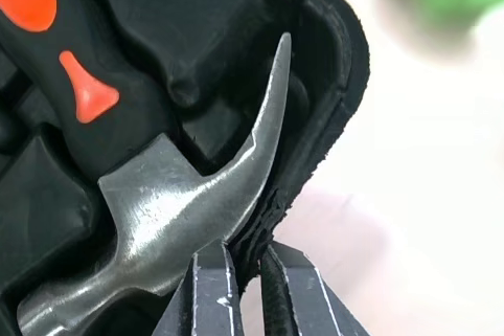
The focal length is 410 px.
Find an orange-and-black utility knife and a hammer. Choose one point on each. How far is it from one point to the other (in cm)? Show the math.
Orange-and-black utility knife: at (50, 24), depth ≈ 11.1 cm
Hammer: at (170, 210), depth ≈ 10.3 cm
Gap across the image ≈ 6.1 cm
Depth gap = 11.1 − 10.3 = 0.8 cm
Distance = √(gap across the image² + depth gap²) = √(6.1² + 0.8²) = 6.2 cm
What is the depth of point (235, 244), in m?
0.102
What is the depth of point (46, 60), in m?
0.111
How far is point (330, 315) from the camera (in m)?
0.068
